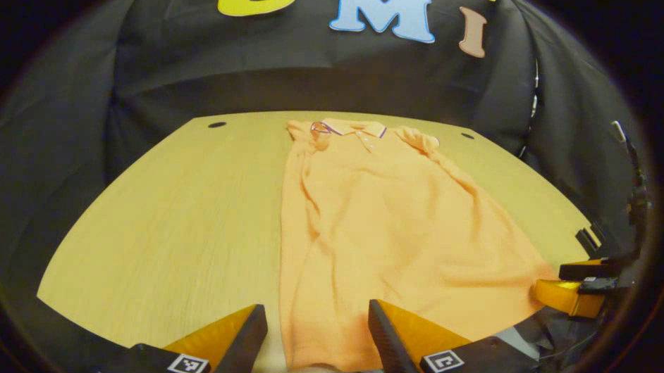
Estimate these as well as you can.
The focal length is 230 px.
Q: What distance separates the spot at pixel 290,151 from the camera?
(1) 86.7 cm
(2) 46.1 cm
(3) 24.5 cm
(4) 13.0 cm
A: (2)
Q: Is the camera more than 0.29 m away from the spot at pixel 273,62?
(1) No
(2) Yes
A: (2)
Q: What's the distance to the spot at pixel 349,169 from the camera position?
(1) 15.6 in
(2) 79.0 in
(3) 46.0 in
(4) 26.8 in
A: (1)
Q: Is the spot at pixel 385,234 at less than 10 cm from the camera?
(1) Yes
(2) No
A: (2)
